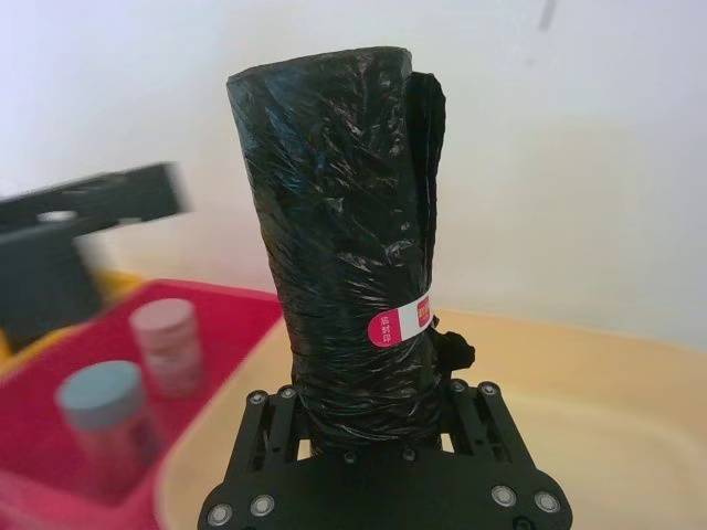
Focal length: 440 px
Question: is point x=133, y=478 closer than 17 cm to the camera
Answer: No

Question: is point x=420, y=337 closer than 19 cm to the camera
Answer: Yes

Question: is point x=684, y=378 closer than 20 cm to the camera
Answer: No

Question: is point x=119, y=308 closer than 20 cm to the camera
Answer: No

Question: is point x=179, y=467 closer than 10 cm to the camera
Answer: No

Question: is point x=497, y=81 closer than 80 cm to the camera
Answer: Yes

